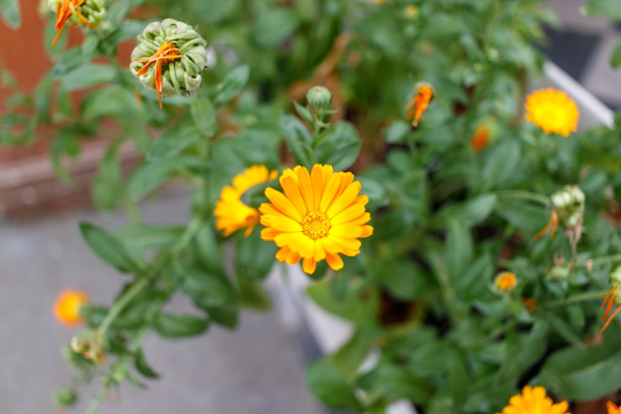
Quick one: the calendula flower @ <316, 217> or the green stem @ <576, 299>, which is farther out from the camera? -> the green stem
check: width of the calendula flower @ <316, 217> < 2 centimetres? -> no
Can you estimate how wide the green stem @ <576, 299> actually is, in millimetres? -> 4 millimetres
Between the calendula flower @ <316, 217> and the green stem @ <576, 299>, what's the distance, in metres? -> 0.15 metres
